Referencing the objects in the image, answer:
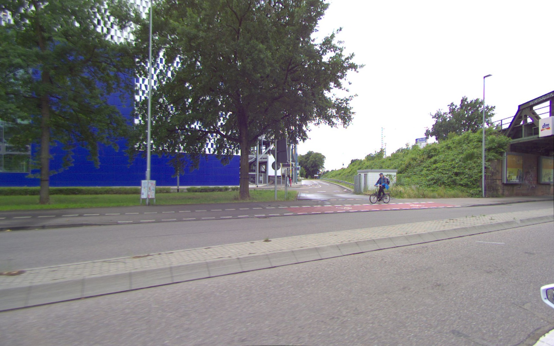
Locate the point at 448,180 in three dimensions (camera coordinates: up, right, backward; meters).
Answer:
(-0.53, 15.62, -26.17)

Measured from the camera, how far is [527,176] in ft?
98.6

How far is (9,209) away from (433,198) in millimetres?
23784

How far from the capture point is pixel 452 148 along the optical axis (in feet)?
104

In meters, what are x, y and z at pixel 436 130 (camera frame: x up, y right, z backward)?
(10.77, 39.47, -71.43)

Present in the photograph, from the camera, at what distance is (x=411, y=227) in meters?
7.25

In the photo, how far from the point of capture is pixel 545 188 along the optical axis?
1277 inches

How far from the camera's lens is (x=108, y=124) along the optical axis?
17.7 meters

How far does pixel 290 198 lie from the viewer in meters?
18.0

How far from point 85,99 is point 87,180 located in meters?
23.0

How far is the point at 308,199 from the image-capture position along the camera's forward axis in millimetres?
17643

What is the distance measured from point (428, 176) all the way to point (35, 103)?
102 feet

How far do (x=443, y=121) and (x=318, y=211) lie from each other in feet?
220

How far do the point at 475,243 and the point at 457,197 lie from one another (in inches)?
701

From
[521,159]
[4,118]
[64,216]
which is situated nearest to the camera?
[64,216]

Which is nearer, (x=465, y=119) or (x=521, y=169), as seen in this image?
(x=521, y=169)

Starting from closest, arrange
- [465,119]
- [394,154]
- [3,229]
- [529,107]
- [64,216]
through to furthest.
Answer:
[3,229], [64,216], [529,107], [394,154], [465,119]

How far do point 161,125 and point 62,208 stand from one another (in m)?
6.86

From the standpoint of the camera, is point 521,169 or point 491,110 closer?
point 521,169

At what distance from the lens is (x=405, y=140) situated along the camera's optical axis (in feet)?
172

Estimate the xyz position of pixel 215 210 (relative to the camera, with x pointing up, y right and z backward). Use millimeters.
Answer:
(-1522, -2855, -12704)

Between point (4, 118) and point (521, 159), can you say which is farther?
point (521, 159)

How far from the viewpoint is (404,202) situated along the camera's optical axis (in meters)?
17.8
